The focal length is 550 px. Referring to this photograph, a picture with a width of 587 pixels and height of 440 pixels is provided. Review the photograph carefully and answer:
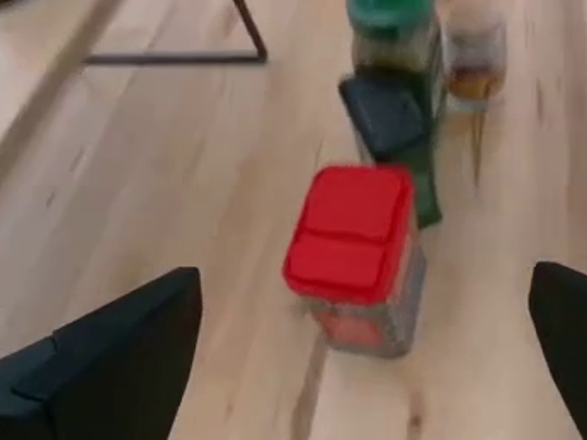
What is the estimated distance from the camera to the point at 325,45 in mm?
428

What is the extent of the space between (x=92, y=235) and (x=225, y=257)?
10.7 centimetres

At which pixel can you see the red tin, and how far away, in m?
(351, 252), 0.232 m

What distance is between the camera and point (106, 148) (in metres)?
0.437

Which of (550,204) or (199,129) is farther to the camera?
(199,129)

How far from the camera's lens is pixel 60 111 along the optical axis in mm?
480

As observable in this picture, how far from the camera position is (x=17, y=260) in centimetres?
40.1

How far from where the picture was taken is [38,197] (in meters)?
0.429

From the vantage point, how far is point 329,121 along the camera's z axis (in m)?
0.385

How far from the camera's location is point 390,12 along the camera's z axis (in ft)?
0.878

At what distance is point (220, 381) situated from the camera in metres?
0.308

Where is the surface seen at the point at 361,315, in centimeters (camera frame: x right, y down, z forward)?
(3.0, 4.1, 23.9)

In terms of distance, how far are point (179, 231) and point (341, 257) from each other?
17.0cm

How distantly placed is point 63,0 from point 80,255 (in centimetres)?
17.5

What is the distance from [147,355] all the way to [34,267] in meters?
0.346

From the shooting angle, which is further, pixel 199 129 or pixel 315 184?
pixel 199 129

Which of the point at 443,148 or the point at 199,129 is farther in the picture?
the point at 199,129

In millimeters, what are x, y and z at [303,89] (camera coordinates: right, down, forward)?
(8, -98, 409)
